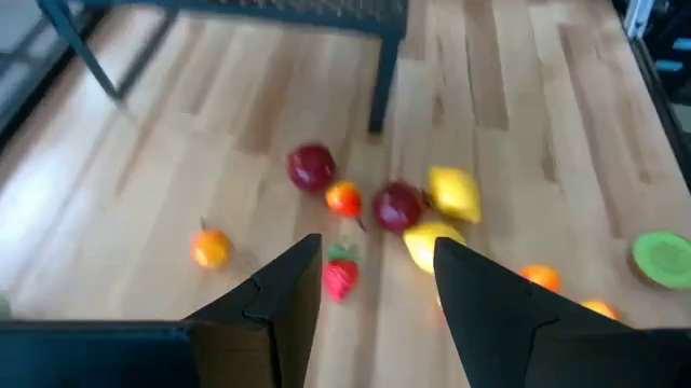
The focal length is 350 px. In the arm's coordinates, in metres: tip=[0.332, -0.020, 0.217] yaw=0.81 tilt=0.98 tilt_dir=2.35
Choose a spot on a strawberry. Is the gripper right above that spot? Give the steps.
Strawberry: pixel (339, 277)
Spot straight below the gripper: (348, 373)
Gap right in the image ≈ -0.009 m
Gap up in the image ≈ 0.067 m
Image right, in the arm's axes = (cos(yaw), sin(yaw)) = (cos(0.81), sin(0.81)) = (0.689, 0.724)
Image up, in the arm's axes = (-sin(yaw), cos(yaw)) = (-0.724, 0.689)
Move = gap right * image right + gap up * image up = -0.009 * (0.689, 0.724) + 0.067 * (-0.724, 0.689) = (-0.055, 0.040) m
New position = tip + move = (0.332, -0.020) + (-0.055, 0.040) = (0.277, 0.020) m
Distance to move = sqrt((-0.055)^2 + 0.040^2) = 0.068 m
Lined up (within 0.02 m)? 0.068 >= 0.02, so no
